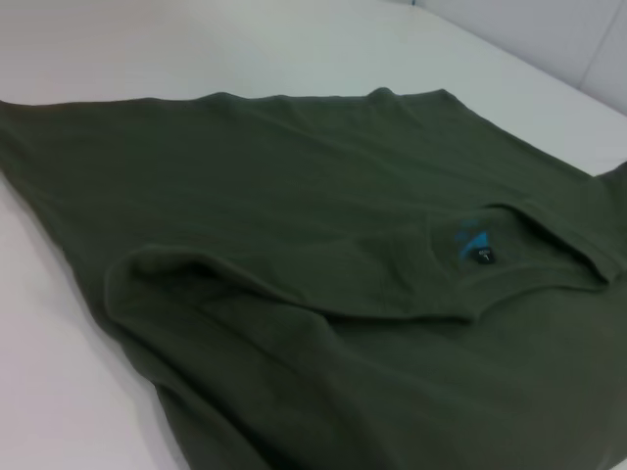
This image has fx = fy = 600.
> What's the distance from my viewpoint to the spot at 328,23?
Approx. 89.2 centimetres.
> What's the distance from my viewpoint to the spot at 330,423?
Approx. 26.5 centimetres.
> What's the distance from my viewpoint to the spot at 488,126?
Approx. 66.6 centimetres.
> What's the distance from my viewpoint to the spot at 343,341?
Approx. 31.4 centimetres.
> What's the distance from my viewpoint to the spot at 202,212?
Approx. 38.4 centimetres.
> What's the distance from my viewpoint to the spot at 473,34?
Approx. 108.3 centimetres.
